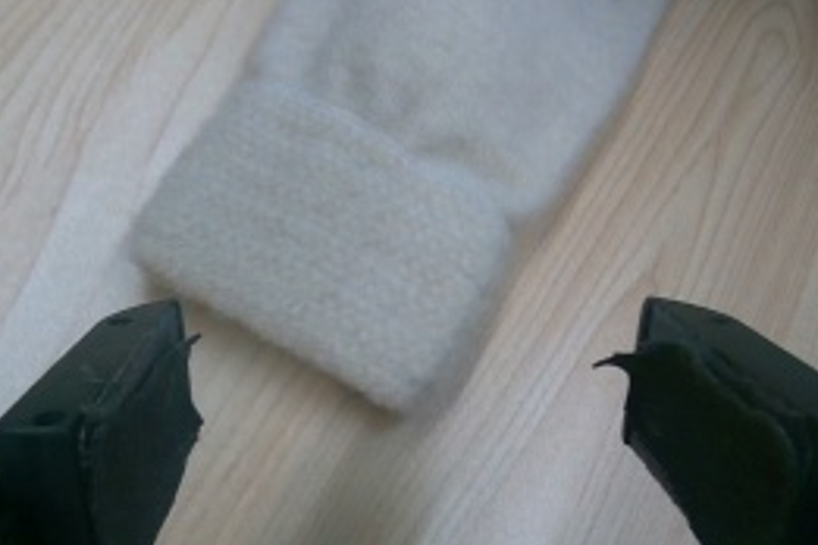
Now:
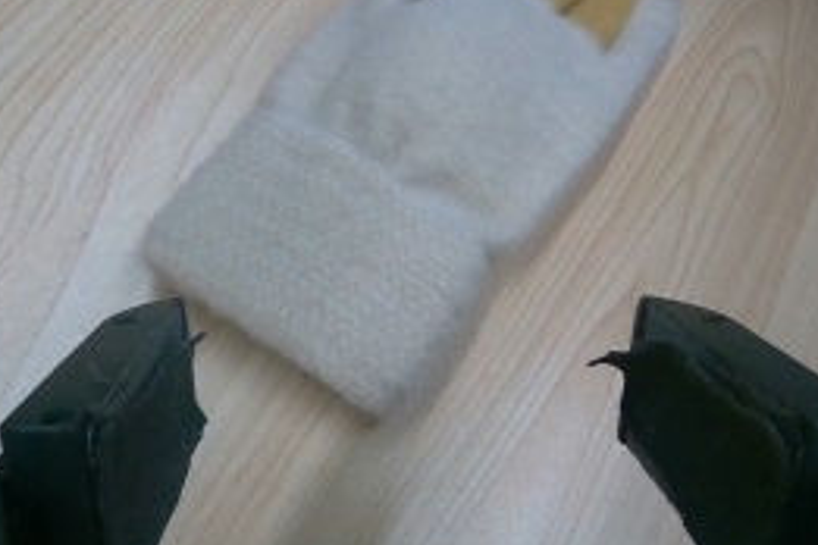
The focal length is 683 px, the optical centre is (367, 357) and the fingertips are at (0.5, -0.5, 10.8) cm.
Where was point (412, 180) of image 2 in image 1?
[423, 149]
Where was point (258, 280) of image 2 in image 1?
[264, 274]
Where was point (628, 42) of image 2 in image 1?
out of view
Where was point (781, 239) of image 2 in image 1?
[814, 209]
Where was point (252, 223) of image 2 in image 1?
[251, 210]
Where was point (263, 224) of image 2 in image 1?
[264, 210]
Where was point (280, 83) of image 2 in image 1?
[266, 48]
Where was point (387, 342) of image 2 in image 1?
[410, 333]
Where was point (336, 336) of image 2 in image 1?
[356, 330]
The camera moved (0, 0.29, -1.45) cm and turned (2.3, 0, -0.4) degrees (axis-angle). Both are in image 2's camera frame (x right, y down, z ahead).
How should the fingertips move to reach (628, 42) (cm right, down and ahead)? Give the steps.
Match in image 1: out of view, so can't triangulate
Depth by eye: about 21.1 cm
Right of the camera = (x - centre x) * depth / focal length = (628 - 367) * 21.1 / 683 = 8.1 cm
Down from the camera = (y - centre y) * depth / focal length = (42 - 357) * 21.1 / 683 = -9.7 cm
Offset = (right, down, depth) - fingertips = (8.1, -9.7, 21.1) - (0.5, -0.5, 10.8) = (7.6, -9.2, 10.3) cm
Is that point where the fingertips would close? no
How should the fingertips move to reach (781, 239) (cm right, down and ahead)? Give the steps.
Match in image 1: (814, 209)
Lens distortion: small
Without the rotation = (814, 209) rotated by (-2.3, 0, 0.4) degrees = (811, 241)
Shift in x = 811 - 781 = 30 px
Pixels from centre = 811 - 367 = 444 px
Depth = (focal length * move right - pixels from centre * move ahead) / shift = (683 * 0 - 444 * (-1.45)) / 30 = (0 - (-643.8)) / 30 = 643.8 / 30 = 21.5 cm
Right of the camera: about 13.2 cm
Down from the camera: about -3.8 cm
Offset = (right, down, depth) - fingertips = (13.2, -3.8, 21.5) - (0.5, -0.5, 10.8) = (12.7, -3.3, 10.7) cm
Is that point where the fingertips would close? no
